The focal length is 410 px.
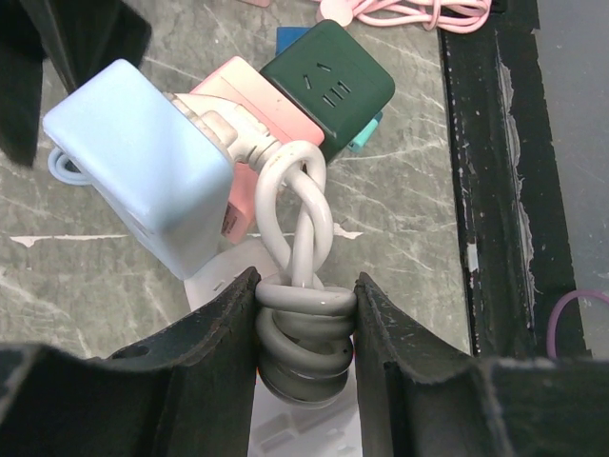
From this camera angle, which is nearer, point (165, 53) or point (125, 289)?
point (125, 289)

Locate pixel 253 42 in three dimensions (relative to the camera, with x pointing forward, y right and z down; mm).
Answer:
(450, -55, -202)

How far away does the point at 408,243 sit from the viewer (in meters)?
0.420

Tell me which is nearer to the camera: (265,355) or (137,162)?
(137,162)

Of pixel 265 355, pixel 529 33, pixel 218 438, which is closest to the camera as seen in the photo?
pixel 218 438

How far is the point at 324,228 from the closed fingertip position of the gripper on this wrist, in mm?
27

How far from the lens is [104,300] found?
1.263ft

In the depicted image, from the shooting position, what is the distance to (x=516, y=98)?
0.459 m

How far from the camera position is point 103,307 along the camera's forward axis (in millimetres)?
383

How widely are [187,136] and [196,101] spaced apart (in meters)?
0.027

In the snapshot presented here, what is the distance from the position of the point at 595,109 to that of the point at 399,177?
0.263 meters

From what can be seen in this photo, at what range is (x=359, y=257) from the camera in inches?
16.23

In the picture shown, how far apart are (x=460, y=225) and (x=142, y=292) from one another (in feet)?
1.072

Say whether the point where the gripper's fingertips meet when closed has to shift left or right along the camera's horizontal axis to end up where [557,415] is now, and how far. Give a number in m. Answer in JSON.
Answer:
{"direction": "right", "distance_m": 0.017}

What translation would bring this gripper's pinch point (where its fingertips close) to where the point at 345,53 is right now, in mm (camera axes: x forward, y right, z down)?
(61, 19, -108)

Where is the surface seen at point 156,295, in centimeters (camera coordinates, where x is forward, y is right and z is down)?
(38.9, -13.7, 6.2)

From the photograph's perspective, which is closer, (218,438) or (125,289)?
(218,438)

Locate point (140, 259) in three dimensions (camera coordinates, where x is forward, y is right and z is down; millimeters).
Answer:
(395, -154, 29)

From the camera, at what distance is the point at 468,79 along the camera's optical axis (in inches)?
18.21

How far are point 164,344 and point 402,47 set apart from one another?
46.7 cm

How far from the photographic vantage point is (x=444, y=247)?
1.384ft

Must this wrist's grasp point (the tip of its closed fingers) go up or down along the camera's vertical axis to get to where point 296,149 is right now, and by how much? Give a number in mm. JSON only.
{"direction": "up", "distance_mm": 42}

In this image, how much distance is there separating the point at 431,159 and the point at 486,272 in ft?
0.440

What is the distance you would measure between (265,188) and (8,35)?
0.835 ft

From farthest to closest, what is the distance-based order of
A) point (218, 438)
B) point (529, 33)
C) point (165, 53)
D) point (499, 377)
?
point (529, 33)
point (165, 53)
point (218, 438)
point (499, 377)

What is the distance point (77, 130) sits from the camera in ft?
0.328

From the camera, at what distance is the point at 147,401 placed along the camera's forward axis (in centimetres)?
5.2
